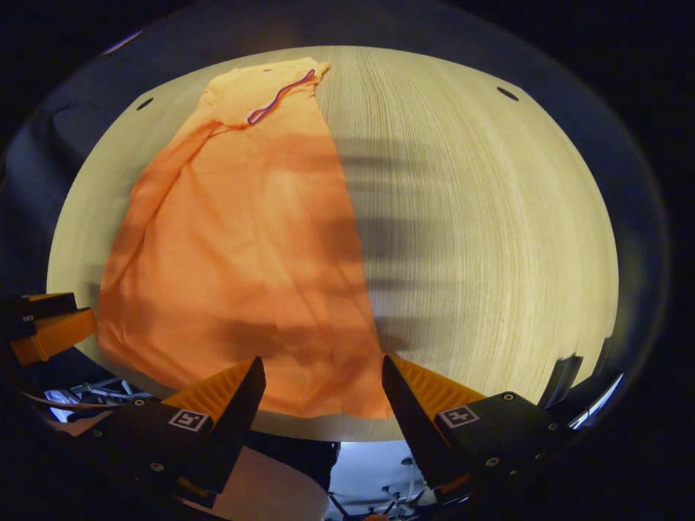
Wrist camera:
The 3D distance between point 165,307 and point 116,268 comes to 85 millimetres.
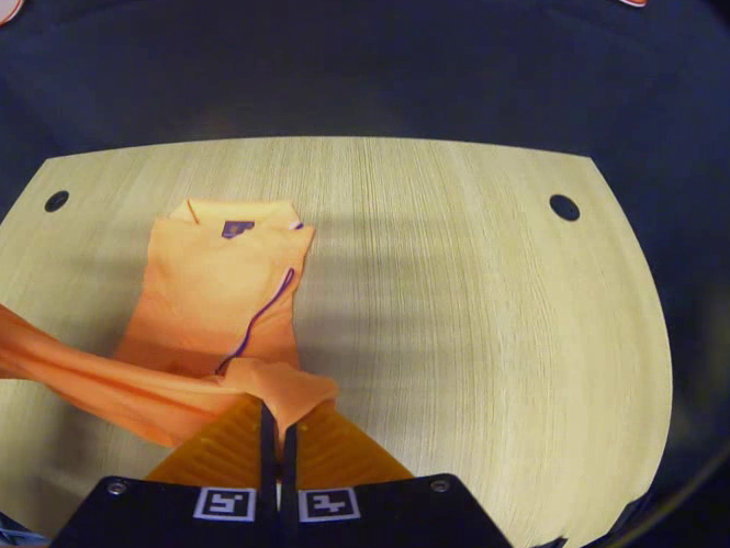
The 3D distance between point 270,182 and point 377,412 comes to 371 millimetres.
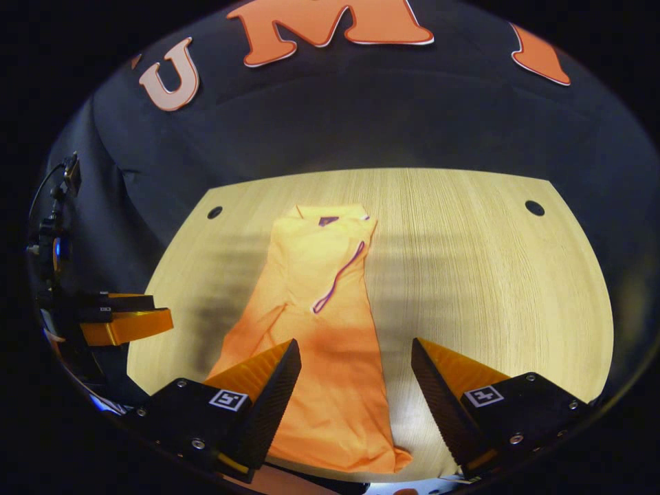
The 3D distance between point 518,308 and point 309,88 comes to 590 millimetres.
